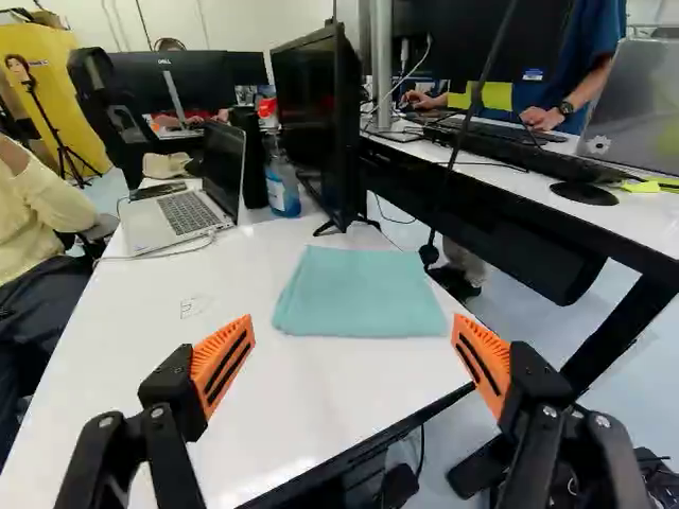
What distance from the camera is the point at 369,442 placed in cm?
26.3

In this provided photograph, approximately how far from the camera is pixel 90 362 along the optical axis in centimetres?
33.5

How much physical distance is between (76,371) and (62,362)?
37mm

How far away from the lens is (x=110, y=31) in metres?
4.005

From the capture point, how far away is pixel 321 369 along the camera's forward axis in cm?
32.5

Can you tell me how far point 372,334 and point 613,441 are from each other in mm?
289

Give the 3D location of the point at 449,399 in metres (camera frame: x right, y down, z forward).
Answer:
(0.119, 0.161, 0.299)

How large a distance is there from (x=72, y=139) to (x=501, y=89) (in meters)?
4.716

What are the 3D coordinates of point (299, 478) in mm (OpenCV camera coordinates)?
(-46, 198, 230)

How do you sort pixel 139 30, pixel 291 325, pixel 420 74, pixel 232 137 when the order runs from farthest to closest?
pixel 139 30
pixel 420 74
pixel 232 137
pixel 291 325

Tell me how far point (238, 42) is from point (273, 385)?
5.950 meters

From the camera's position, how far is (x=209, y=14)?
416.6 cm

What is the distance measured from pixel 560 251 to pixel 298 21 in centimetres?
554.5

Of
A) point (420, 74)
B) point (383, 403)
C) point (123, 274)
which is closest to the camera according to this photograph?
point (383, 403)

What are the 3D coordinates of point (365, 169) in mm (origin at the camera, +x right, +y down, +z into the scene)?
(54, -316, 846)

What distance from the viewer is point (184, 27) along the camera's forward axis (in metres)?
4.345

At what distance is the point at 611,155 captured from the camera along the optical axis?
0.504 metres

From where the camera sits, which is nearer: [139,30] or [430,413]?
[430,413]

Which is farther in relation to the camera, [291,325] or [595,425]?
[291,325]

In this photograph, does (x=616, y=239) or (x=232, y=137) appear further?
(x=232, y=137)

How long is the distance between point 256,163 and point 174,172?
0.500 m

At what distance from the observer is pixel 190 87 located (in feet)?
5.437

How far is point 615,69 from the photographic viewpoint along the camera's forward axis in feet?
1.459
